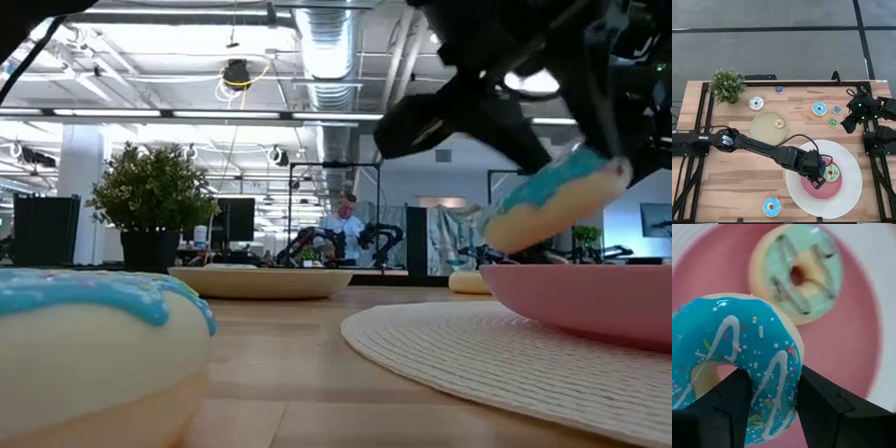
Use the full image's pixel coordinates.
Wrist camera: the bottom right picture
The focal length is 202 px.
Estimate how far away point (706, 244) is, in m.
0.149
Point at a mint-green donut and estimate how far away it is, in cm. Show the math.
Pixel: (797, 264)
Opposite edges: (759, 242), (837, 296)
Apparent span = sqrt((837 - 759)^2 + (296 - 242)^2) = 95 px
True span ≈ 7.7 cm
Depth = focal length * true span / apparent span = 202 * 7.7 / 95 = 16.4 cm
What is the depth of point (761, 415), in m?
0.092
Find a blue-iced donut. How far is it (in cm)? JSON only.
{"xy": [725, 361], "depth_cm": 8.7}
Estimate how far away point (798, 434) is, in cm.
18.8
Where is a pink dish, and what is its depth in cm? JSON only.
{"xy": [865, 336], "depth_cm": 19.6}
